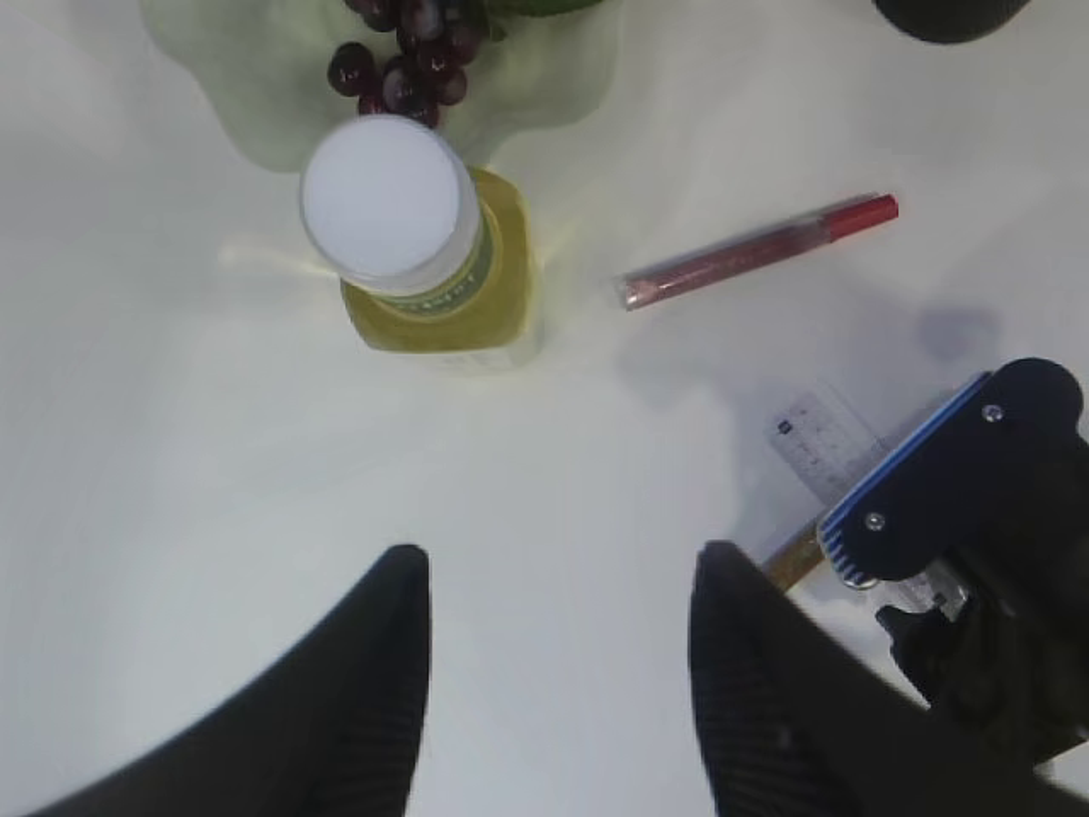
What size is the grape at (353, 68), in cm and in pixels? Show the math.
True size ≈ 2.2 cm
Opposite edges: (327, 77), (372, 62)
Apparent size = √((372 - 327)² + (77 - 62)²) = 47 px
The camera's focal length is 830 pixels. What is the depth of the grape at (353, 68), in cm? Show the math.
Distance from the camera = focal length × true size / apparent size = 830 × 2.2 / 47 = 38.9 cm
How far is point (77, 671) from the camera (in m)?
0.391
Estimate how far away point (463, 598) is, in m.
0.389
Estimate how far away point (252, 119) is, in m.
0.358
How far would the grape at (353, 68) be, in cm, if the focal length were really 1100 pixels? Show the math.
Distance from the camera = focal length × true size / apparent size = 1100 × 2.2 / 47 = 51.5 cm
